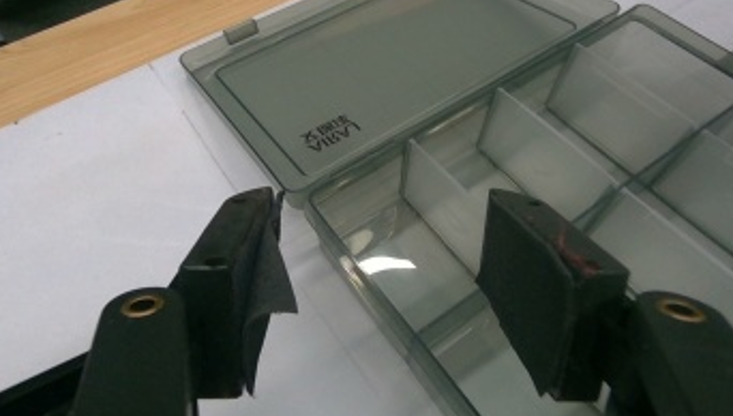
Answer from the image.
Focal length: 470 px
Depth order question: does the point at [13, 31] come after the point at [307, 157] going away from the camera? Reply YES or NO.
YES
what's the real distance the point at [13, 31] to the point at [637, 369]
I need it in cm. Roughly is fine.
177 centimeters
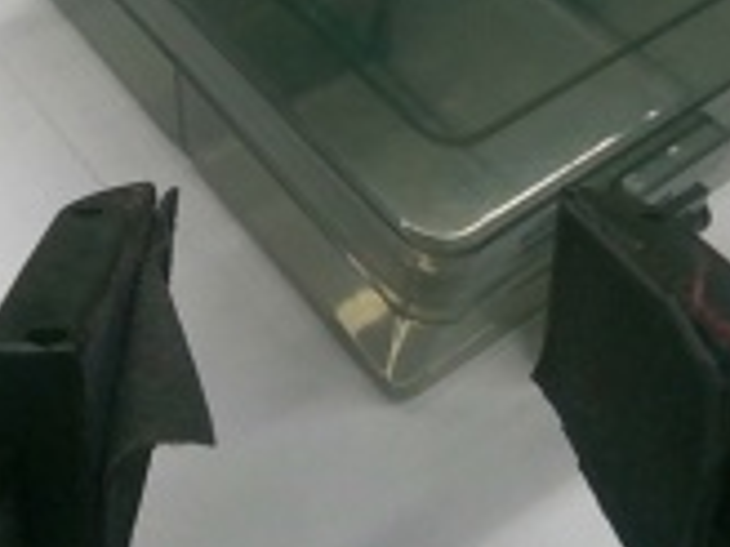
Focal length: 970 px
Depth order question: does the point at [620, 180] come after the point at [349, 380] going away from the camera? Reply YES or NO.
NO
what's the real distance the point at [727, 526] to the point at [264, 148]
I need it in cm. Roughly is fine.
8 centimeters
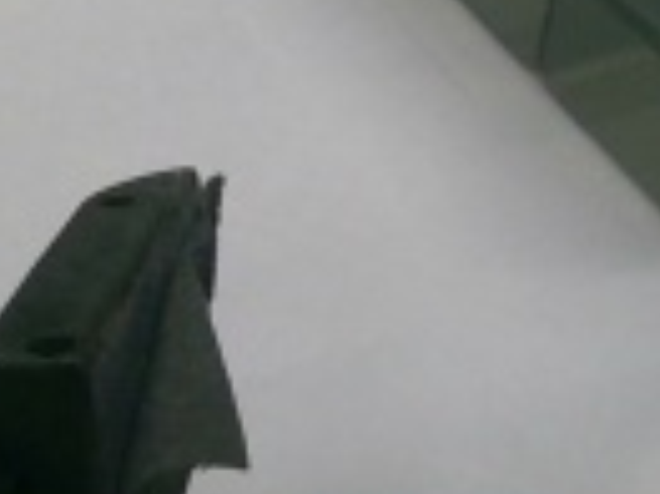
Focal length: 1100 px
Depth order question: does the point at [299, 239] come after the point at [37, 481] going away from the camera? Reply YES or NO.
YES
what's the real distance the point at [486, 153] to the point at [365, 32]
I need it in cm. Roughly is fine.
5 centimeters
